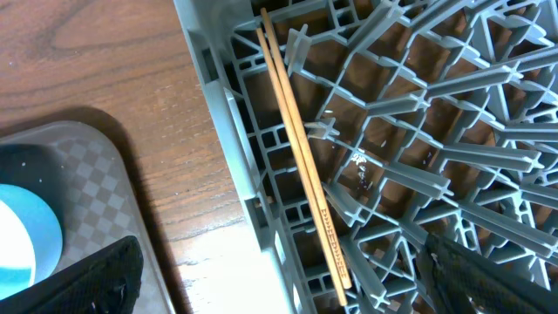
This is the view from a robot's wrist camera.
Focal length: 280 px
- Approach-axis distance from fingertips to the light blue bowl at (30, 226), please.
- Roughly 10 centimetres
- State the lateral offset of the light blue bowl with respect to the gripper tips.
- Left: 19 centimetres
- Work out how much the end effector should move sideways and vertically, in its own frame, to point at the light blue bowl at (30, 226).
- Left: 19 centimetres; down: 7 centimetres
